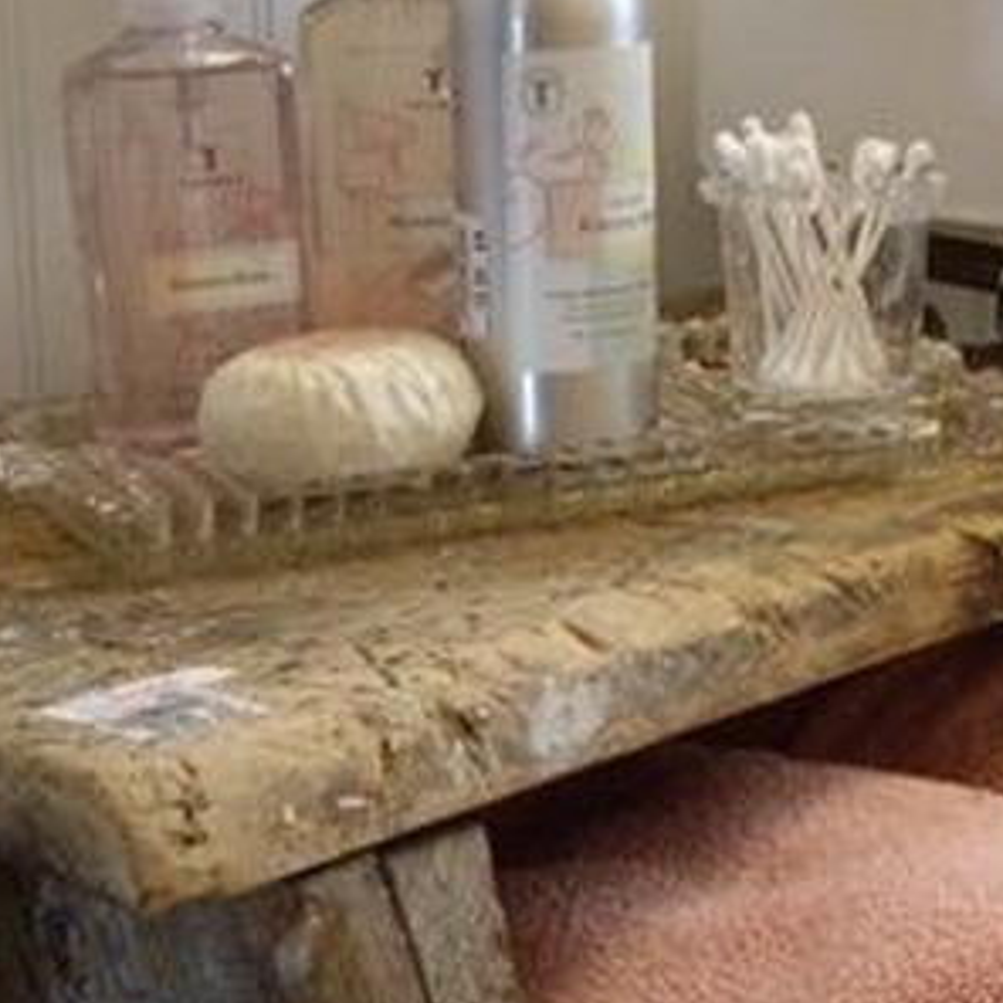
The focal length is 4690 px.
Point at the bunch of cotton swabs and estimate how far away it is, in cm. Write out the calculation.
Pixel: (818, 245)
Edge pixels: (808, 113), (828, 391)
Size in pixels = sqrt((828 - 808)^2 + (391 - 113)^2) = 279 px
Physical size: about 8.7 cm
Depth = focal length * physical size / size in pixels = 4690 * 8.7 / 279 = 146.2 cm
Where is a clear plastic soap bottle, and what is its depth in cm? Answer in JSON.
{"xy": [177, 181], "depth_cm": 141.3}
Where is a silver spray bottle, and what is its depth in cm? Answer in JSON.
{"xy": [554, 147], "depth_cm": 133.5}
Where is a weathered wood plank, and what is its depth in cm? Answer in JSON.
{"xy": [554, 628], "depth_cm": 123.3}
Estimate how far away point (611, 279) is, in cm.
135.8
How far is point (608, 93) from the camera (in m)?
1.336
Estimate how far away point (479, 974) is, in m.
1.194
